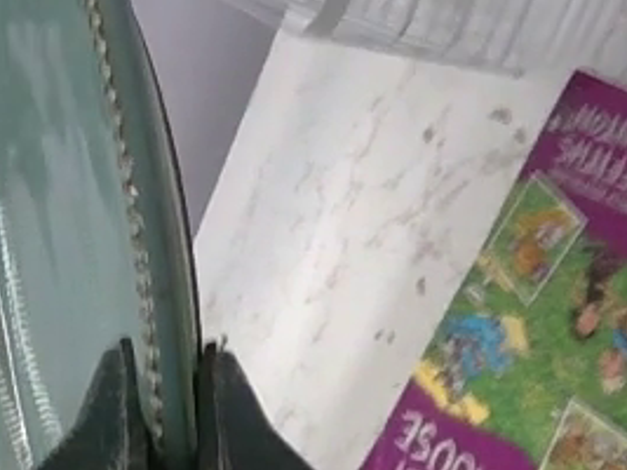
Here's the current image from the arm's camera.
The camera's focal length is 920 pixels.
**Is the spot at pixel (369, 10) farther from the camera than the spot at pixel (538, 17)? Yes or no?**
yes

**farther from camera: the spot at pixel (123, 405) than the spot at pixel (243, 19)? Yes or no?**
no

**Need the farther of the spot at pixel (527, 222) and the spot at pixel (146, 243) from the camera. Answer in a sentence.**
The spot at pixel (527, 222) is farther.

**i need the depth for the spot at pixel (625, 116)
Tell me briefly.**
0.335 metres, roughly.

